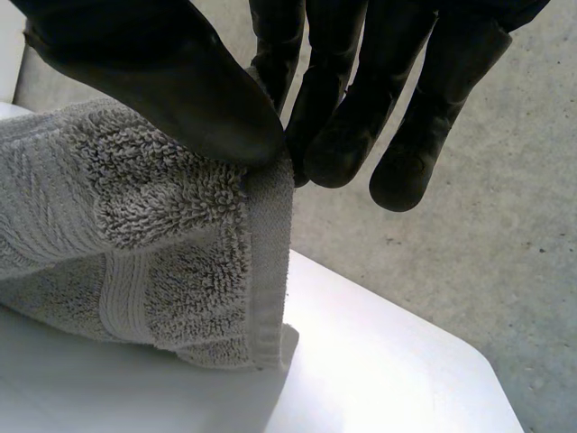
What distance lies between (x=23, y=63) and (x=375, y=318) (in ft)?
3.373

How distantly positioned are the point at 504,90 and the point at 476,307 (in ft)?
1.260

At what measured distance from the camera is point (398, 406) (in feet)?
1.247

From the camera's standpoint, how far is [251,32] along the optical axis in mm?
714

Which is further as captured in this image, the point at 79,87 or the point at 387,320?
the point at 79,87

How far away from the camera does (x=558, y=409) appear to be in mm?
625

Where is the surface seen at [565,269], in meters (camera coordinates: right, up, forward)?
(0.478, -0.095, 0.600)

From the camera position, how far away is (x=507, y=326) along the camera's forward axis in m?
0.636

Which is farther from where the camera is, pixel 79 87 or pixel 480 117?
pixel 79 87

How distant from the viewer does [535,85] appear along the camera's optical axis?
22.93 inches

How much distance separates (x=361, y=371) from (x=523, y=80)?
0.538m

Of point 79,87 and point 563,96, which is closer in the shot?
point 563,96

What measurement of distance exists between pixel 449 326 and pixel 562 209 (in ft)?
0.913

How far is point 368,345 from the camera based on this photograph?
485 millimetres

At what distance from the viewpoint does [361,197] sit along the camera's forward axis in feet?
2.253

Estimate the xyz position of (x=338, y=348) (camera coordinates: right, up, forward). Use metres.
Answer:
(0.067, -0.171, 0.448)

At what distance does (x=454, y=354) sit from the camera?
22.96 inches

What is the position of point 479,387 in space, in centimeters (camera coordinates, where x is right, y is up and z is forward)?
(27.8, -25.0, 50.5)

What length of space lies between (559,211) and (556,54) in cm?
25.6

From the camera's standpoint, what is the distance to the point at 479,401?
46.5 cm

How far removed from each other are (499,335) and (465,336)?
58 millimetres
